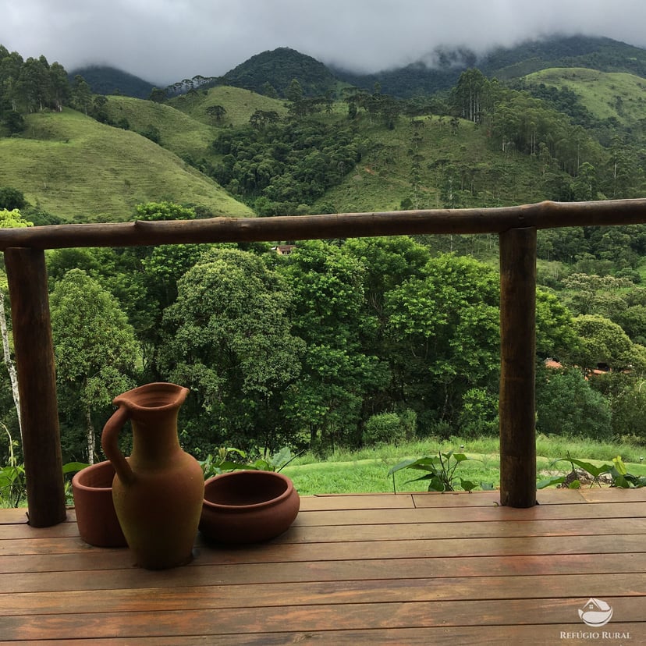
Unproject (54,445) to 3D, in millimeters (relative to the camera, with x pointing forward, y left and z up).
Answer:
(1645, 781, -355)

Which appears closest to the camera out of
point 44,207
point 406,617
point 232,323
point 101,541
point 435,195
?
point 406,617

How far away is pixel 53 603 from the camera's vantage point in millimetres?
1249

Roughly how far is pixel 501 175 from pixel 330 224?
46.7 meters

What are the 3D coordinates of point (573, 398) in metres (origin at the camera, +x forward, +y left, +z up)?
(13.98, -6.17, -1.86)

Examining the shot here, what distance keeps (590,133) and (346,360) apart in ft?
175

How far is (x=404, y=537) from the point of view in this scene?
5.00 feet

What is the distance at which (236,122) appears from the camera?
65.6 meters

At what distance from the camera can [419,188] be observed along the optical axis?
44062mm

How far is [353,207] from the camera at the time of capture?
41656 millimetres

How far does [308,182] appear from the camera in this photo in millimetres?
47062

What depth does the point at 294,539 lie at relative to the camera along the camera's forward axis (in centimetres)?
154

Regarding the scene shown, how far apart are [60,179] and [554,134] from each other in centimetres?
3962

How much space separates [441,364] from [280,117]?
176 feet

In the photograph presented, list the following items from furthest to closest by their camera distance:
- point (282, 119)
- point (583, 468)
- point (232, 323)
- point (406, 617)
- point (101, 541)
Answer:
point (282, 119) > point (232, 323) > point (583, 468) > point (101, 541) > point (406, 617)

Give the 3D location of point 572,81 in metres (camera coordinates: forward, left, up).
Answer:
(71.12, -31.32, 30.34)

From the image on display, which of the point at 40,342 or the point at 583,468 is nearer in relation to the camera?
the point at 40,342

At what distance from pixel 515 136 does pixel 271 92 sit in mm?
40040

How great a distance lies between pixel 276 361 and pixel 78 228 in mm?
12116

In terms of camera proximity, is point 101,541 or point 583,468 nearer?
point 101,541

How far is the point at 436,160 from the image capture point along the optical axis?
47.5 meters

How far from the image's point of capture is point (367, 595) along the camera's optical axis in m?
1.25
